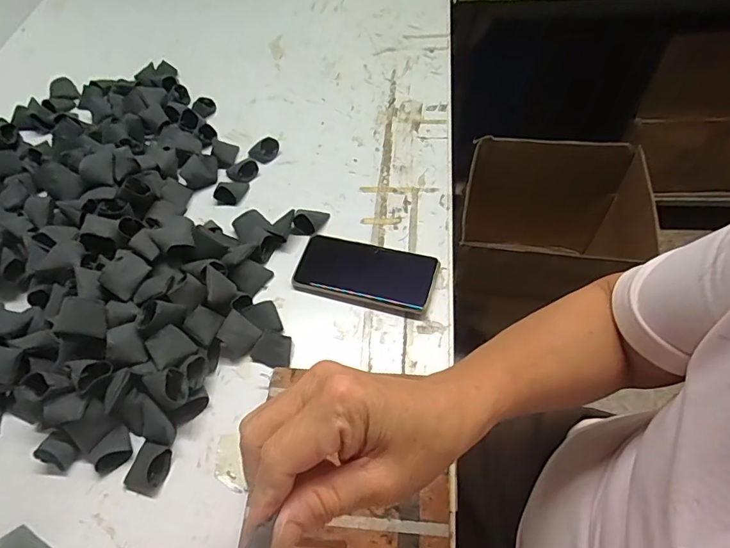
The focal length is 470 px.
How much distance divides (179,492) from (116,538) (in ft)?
0.20

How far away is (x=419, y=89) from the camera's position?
0.72m

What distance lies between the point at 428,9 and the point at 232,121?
0.39 m

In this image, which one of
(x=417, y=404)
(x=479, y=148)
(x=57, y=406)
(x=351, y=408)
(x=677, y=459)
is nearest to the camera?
(x=351, y=408)

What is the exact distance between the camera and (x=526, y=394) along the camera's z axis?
10.79 inches

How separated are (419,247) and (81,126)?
1.827ft

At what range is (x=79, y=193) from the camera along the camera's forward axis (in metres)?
0.57

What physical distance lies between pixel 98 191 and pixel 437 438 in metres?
0.54

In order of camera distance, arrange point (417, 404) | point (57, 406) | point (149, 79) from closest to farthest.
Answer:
point (417, 404) → point (57, 406) → point (149, 79)

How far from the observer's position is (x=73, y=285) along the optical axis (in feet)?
1.60

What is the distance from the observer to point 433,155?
0.64 meters

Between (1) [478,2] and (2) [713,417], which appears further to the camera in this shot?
(1) [478,2]

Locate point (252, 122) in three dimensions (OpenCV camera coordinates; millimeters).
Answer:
(-171, -231, 709)

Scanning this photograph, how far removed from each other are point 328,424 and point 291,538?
0.170 ft

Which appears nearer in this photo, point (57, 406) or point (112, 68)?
point (57, 406)

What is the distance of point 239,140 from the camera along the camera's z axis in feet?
2.29

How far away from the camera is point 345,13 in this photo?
0.85 meters

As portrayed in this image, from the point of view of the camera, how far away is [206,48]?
0.82m

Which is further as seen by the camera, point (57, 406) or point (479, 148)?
point (479, 148)

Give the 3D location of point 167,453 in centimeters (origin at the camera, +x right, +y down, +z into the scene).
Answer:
(-18.9, 17.2, 44.5)

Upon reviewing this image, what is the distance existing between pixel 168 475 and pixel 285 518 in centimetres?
30.5

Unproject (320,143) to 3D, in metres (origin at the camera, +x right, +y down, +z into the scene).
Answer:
(-0.065, -0.191, 0.683)

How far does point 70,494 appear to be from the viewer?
0.44 m
